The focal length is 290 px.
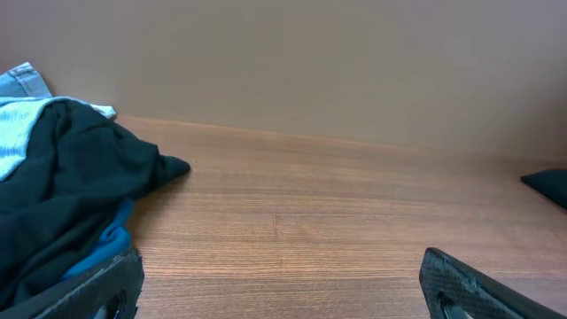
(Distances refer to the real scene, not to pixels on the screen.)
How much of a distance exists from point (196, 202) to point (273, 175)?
14.0 cm

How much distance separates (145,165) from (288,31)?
1.162 ft

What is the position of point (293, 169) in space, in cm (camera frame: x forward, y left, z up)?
(50.7, -1.7, -1.6)

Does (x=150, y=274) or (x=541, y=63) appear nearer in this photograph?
(x=150, y=274)

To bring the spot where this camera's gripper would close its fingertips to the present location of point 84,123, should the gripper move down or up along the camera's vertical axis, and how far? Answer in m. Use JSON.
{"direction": "up", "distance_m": 0.076}

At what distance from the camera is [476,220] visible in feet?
1.558

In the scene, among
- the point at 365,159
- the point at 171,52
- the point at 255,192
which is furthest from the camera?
the point at 365,159

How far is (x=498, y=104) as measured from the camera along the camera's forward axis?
679mm

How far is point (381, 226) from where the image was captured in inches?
16.24

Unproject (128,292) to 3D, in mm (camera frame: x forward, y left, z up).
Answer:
(87, 47, -40)

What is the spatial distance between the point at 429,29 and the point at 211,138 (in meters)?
0.477

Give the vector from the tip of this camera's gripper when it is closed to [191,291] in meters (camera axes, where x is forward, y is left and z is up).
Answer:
(0.175, 0.086, -0.091)

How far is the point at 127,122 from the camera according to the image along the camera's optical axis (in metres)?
0.547

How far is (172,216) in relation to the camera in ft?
1.155

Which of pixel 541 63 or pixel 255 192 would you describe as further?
pixel 541 63

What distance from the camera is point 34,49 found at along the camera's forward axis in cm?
49.4

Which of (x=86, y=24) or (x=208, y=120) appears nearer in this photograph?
(x=86, y=24)

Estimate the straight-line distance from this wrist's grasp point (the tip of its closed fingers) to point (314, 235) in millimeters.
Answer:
287

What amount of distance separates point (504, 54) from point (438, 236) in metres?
0.462

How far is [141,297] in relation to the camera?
257 mm

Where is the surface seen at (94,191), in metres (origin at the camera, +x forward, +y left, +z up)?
(0.277, 0.184, -0.031)

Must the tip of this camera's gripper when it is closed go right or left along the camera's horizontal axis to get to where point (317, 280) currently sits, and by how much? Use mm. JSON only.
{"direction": "right", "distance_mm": 37}

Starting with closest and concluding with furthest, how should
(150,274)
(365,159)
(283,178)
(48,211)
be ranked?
(48,211) → (150,274) → (283,178) → (365,159)

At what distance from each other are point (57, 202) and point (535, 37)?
2.812ft

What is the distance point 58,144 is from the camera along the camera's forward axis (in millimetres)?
297

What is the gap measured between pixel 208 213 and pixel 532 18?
2.378ft

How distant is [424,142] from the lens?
28.10 inches
